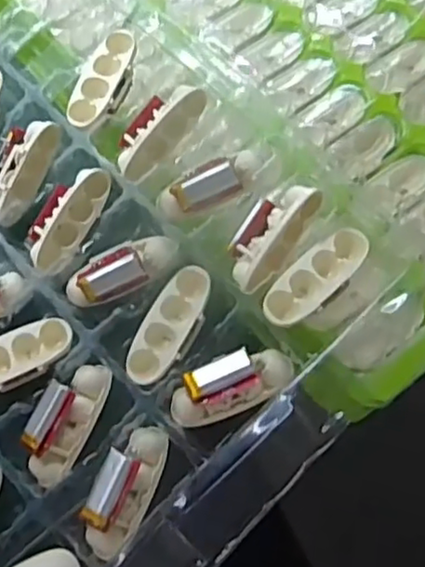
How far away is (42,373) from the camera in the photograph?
0.34 meters

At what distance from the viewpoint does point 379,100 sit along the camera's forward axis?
442 millimetres

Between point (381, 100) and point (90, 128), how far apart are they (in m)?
0.20

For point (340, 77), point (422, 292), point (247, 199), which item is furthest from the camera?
point (340, 77)

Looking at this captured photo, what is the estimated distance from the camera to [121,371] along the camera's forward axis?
1.090 feet

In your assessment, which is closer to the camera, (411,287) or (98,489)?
(98,489)

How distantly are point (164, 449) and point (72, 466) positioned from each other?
0.154ft

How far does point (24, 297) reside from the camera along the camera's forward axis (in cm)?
35.0

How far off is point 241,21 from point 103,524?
339mm

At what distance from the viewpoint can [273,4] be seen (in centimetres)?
46.0

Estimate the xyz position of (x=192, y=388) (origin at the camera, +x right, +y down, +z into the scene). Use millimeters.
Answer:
(-11, 51, 326)

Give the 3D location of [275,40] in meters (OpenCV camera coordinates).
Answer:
(0.044, -0.170, 0.454)

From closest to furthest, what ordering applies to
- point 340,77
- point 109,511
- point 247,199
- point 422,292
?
point 109,511 → point 247,199 → point 422,292 → point 340,77

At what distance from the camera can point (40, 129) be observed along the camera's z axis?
362mm

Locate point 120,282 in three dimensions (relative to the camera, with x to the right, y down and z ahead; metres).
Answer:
(-0.049, -0.001, 0.344)

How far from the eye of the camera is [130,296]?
0.36 meters

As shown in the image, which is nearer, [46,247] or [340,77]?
[46,247]

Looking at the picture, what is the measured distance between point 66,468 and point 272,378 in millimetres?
113

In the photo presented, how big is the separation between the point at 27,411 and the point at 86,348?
0.141 ft

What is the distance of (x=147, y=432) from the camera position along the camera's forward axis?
13.25 inches

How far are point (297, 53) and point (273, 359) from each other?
0.756ft

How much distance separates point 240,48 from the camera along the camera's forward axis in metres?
0.45

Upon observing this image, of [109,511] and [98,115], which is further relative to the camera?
[98,115]
